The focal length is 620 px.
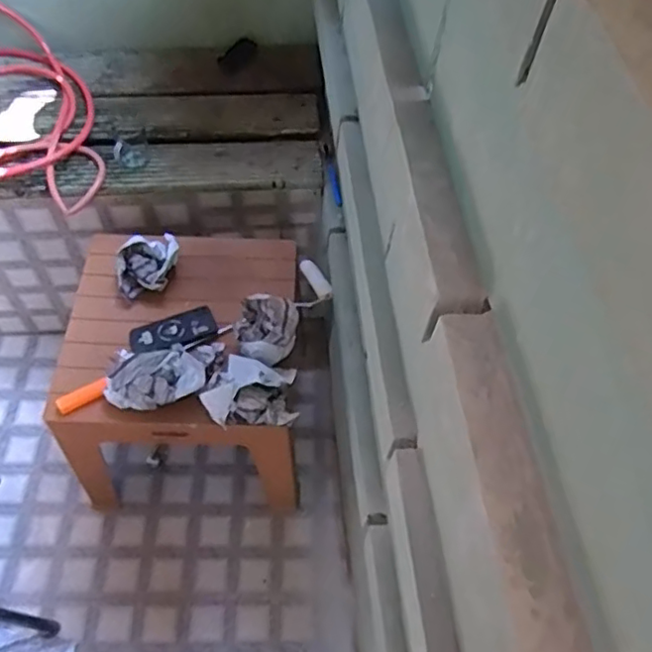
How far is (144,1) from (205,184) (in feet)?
1.556

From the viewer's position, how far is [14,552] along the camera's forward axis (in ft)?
4.758

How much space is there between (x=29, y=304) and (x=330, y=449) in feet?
2.975

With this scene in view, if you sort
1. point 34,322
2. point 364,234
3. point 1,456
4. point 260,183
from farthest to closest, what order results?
point 34,322, point 1,456, point 260,183, point 364,234

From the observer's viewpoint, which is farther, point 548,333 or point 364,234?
point 364,234

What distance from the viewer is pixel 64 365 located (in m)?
1.214

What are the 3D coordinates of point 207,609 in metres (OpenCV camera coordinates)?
(-0.269, 0.646, 1.419)

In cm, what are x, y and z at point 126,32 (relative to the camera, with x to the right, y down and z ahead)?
(-48.5, -71.4, 151.4)

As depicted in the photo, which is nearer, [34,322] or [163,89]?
[163,89]

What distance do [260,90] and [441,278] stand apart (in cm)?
112.4

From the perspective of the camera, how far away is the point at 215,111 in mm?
1486

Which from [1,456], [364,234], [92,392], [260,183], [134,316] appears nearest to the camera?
[364,234]

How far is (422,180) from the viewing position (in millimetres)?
623

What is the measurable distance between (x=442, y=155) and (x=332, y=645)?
113.0cm

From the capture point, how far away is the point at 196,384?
3.748ft

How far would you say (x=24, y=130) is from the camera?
1.461 m

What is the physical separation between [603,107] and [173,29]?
148.9 cm

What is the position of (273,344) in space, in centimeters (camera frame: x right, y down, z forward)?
(-9.7, 3.4, 116.4)

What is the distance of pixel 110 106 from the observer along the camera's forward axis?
1.493 m

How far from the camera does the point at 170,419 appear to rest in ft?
3.826

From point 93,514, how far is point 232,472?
344 mm

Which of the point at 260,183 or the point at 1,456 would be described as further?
the point at 1,456

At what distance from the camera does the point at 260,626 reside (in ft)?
4.621
